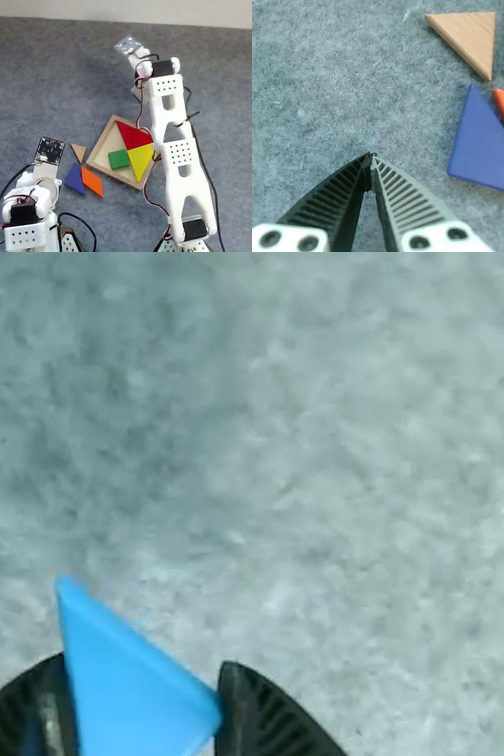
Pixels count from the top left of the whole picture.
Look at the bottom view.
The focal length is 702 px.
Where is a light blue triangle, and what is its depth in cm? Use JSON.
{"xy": [127, 721], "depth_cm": 11.3}
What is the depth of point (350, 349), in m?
0.155
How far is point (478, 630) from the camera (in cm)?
17.0
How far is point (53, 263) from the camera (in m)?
0.143
